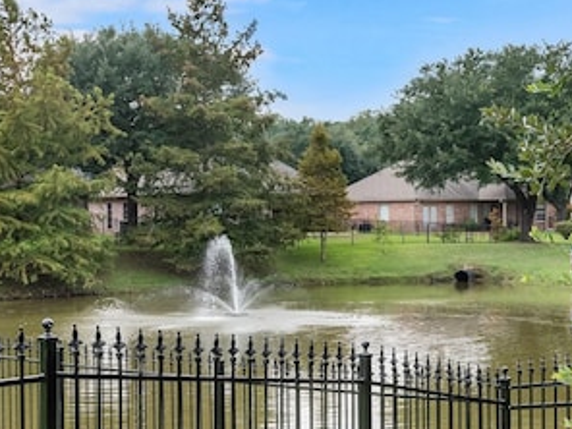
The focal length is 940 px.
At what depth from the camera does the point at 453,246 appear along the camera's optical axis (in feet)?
128

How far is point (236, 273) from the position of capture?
1315 inches

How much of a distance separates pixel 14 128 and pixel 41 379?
2582 centimetres

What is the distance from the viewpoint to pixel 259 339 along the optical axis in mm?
19207

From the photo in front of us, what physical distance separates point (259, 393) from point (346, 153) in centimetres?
5020

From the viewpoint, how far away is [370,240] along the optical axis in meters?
43.8

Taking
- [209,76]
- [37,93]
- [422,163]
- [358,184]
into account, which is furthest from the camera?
[358,184]

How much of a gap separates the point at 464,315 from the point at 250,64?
1464cm

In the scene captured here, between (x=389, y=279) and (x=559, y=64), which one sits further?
(x=389, y=279)

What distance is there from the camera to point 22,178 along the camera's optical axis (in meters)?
29.9

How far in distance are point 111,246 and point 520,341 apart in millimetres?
15927

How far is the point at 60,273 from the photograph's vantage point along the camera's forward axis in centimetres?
2837

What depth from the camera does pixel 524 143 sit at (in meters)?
2.54

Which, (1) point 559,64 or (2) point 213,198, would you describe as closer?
(1) point 559,64

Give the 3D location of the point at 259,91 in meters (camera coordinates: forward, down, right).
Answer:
(34.34, -4.49, -0.95)

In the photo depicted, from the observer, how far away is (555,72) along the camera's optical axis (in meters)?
2.45

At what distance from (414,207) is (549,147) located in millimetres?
53252

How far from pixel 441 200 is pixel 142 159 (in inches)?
1007

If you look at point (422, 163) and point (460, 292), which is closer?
point (460, 292)

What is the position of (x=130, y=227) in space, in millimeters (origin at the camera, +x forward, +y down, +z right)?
(33948, 455, -5609)

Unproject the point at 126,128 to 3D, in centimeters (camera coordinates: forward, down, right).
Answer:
(3560, -325, -602)

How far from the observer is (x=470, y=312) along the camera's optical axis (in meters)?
24.7

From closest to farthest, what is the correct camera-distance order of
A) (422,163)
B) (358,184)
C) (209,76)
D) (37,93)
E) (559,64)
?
(559,64) < (37,93) < (209,76) < (422,163) < (358,184)
